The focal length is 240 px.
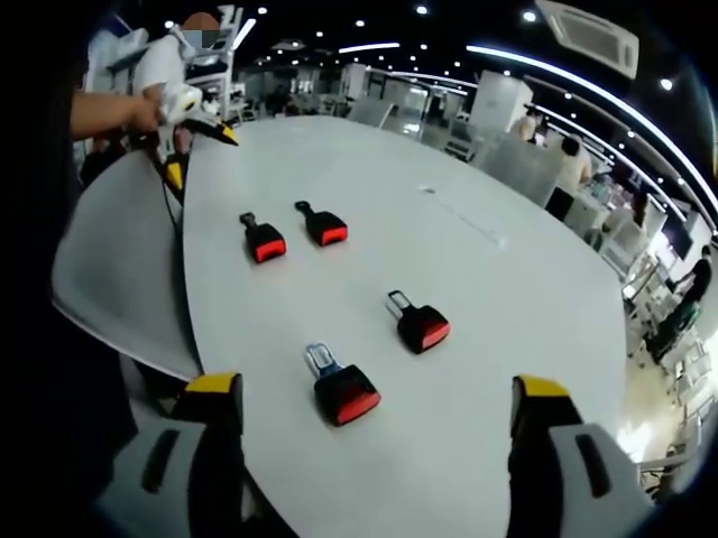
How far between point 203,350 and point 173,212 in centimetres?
35.0

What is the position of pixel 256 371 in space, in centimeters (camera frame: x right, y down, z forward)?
(-11.4, 10.1, 21.2)

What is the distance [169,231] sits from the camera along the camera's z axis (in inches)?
13.10

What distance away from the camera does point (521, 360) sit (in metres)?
0.27

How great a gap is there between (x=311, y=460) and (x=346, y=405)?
0.216ft

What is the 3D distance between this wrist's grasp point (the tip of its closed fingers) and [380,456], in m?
0.12

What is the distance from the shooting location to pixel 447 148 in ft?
9.10

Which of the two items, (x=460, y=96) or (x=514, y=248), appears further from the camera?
(x=460, y=96)

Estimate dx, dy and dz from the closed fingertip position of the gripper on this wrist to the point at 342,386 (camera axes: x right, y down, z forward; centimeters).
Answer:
(-2.6, 3.9, 7.1)

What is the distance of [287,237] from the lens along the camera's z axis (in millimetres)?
381

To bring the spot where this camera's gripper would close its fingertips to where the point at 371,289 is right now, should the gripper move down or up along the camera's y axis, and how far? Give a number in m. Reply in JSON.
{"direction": "up", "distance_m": 0.040}

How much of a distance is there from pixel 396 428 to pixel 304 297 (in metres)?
0.19

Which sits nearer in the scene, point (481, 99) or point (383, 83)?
point (481, 99)

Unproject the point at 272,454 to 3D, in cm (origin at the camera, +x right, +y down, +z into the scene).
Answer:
(-8.5, 16.3, 15.5)

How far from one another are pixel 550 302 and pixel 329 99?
537.5cm

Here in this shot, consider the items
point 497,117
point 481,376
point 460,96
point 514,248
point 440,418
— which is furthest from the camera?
point 460,96

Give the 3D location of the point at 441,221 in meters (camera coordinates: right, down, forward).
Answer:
(0.170, -0.119, 0.512)

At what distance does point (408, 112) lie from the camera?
434.4 cm

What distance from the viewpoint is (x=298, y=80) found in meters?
4.18

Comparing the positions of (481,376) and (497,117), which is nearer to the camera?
(481,376)

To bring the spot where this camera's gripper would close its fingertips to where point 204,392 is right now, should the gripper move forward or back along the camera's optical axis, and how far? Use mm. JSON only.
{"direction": "back", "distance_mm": 54}

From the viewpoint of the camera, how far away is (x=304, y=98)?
4080 millimetres

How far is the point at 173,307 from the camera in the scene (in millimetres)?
247

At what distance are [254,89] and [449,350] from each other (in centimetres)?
636.1

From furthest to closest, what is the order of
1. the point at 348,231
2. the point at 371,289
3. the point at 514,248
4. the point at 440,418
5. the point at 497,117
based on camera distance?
the point at 497,117, the point at 514,248, the point at 348,231, the point at 371,289, the point at 440,418

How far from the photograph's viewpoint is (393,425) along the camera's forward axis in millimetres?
197

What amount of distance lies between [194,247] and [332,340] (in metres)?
0.29
